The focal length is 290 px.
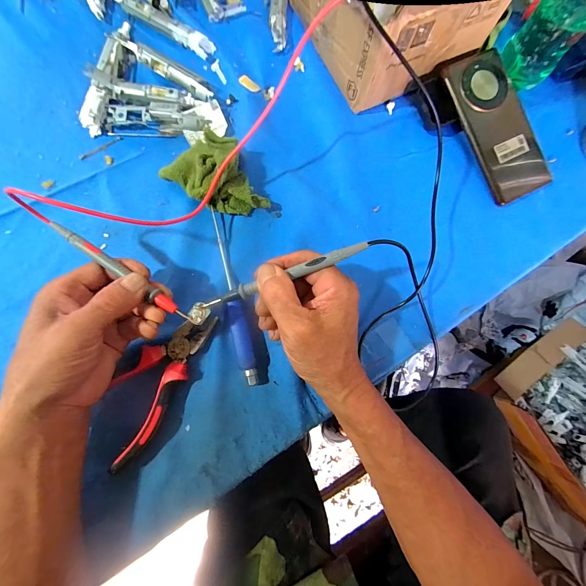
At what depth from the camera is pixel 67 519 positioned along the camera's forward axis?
0.756 feet

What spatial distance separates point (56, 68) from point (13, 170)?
0.143 meters

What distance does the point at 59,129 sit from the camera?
34.1 centimetres

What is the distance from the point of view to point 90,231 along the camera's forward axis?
317mm

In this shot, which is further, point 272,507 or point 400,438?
point 272,507

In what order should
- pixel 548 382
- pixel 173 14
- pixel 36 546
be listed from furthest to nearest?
pixel 548 382, pixel 173 14, pixel 36 546

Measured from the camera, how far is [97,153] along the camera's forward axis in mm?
335

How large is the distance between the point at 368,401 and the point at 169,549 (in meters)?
0.750

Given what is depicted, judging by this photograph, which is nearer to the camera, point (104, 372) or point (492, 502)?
point (104, 372)

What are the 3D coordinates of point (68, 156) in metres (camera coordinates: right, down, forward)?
(-0.255, -0.155, 0.333)

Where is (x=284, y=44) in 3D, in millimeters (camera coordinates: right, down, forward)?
(-11, -307, 363)

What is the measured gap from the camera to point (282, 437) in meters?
0.281

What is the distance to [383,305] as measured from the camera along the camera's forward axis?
1.014ft

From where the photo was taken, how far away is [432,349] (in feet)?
3.038

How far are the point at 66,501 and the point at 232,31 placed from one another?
52.0 centimetres

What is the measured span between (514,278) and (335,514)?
33.06 inches

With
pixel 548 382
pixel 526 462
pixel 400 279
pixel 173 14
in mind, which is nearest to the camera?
pixel 400 279

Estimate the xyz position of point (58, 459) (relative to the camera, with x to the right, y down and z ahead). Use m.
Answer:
(-0.177, 0.126, 0.222)

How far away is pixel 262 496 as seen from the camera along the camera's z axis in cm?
40.8

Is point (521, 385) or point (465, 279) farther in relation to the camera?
point (521, 385)

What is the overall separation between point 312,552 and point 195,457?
26.8 centimetres

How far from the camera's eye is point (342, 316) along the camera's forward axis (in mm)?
229

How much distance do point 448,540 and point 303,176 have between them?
0.356 metres
